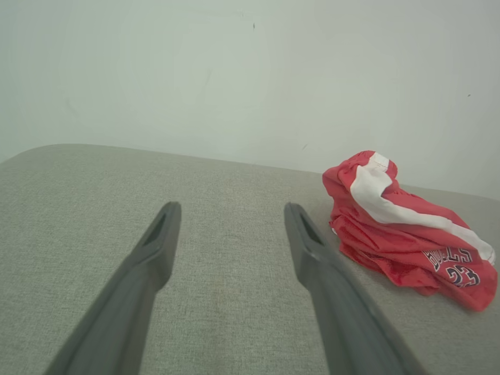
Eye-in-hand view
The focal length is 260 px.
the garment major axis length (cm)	20.5
